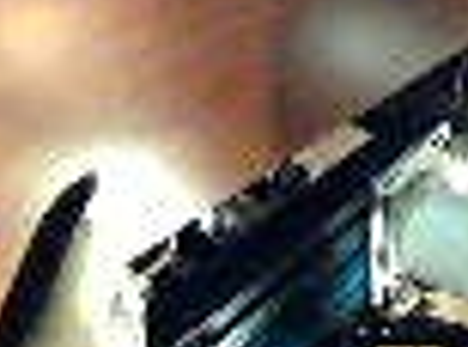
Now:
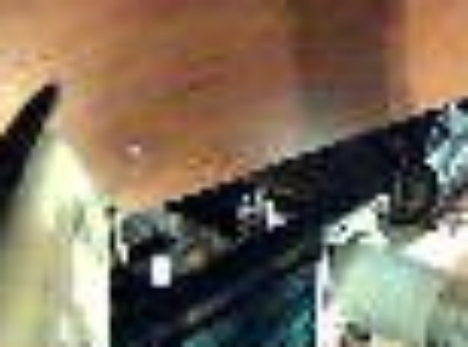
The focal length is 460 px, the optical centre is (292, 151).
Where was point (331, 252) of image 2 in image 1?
[385, 205]
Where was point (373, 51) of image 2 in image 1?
out of view
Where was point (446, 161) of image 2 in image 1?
out of view
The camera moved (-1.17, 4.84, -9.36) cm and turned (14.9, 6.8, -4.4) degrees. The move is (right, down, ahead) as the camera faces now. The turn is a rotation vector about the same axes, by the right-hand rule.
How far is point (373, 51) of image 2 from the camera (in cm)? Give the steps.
Match in image 1: out of view, so can't triangulate
Depth by eye ≈ 37.4 cm
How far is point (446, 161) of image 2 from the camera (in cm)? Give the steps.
Match in image 1: out of view, so can't triangulate
Depth by eye ≈ 96.6 cm
